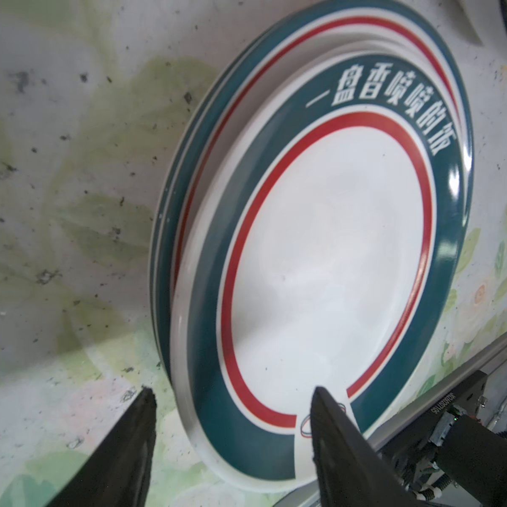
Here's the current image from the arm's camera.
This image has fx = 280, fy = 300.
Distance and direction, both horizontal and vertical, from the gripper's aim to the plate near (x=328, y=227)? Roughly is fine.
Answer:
right: 4 centimeters / up: 3 centimeters
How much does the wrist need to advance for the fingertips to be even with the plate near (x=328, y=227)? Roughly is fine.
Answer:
about 6 centimeters
